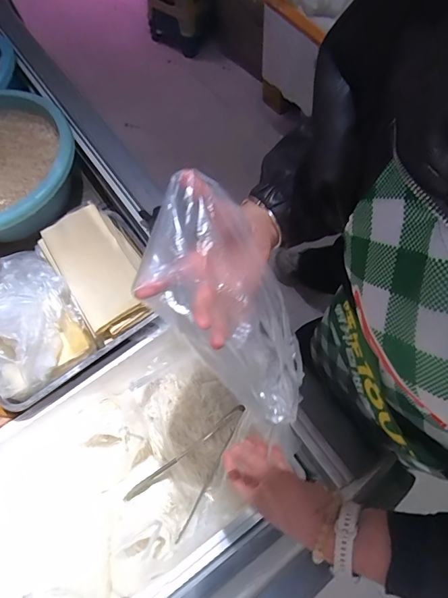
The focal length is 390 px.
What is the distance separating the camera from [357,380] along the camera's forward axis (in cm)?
56.6

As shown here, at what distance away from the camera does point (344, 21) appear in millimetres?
288

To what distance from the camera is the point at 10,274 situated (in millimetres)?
775

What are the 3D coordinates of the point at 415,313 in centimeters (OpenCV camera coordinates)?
(12.7, 1.0, 25.6)

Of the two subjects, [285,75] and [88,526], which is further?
[285,75]

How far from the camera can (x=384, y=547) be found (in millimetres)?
344

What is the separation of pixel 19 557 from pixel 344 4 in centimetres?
185.3

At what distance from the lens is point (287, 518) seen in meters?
0.39

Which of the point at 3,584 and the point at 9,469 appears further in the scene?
the point at 9,469

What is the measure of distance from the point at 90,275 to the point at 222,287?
1.615ft

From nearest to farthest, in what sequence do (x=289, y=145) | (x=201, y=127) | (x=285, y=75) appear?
(x=289, y=145)
(x=285, y=75)
(x=201, y=127)

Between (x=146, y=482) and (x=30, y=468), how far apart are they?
9.57 inches

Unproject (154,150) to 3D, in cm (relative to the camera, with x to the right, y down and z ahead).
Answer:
(-34.7, -73.6, 192.2)

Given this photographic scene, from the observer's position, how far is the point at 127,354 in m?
0.79

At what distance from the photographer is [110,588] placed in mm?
703

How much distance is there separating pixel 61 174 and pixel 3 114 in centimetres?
27.4

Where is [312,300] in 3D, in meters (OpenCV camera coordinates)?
(0.318, 0.004, 1.398)

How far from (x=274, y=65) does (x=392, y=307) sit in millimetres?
1421

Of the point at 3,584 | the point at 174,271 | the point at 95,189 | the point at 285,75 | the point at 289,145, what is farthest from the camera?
the point at 285,75

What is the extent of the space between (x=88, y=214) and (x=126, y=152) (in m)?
1.16

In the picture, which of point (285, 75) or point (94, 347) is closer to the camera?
point (94, 347)

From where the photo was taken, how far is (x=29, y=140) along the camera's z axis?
888 mm

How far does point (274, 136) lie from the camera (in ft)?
6.82
